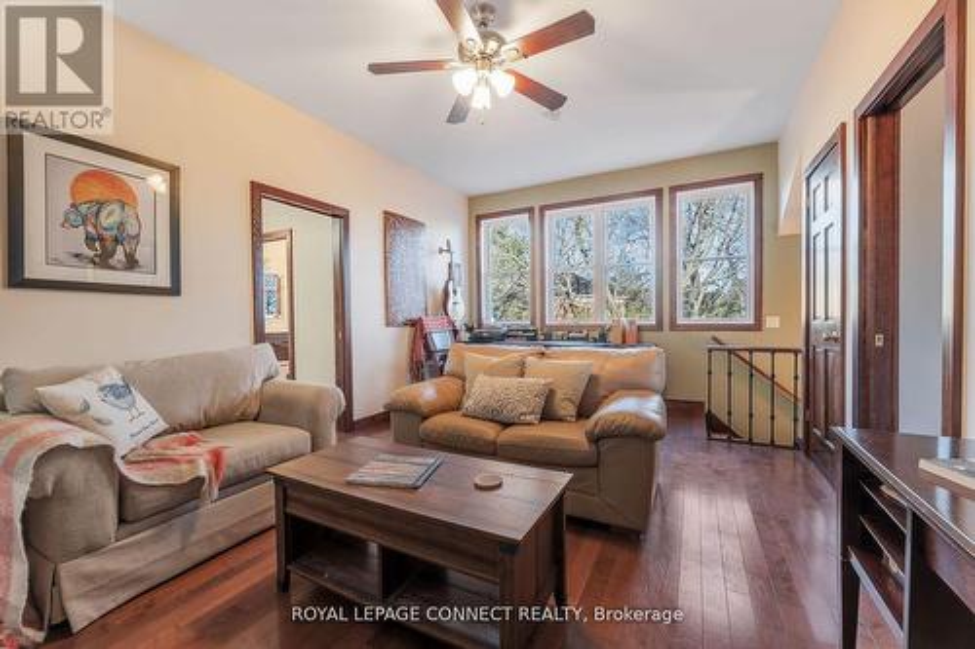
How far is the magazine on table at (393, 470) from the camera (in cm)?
158.4
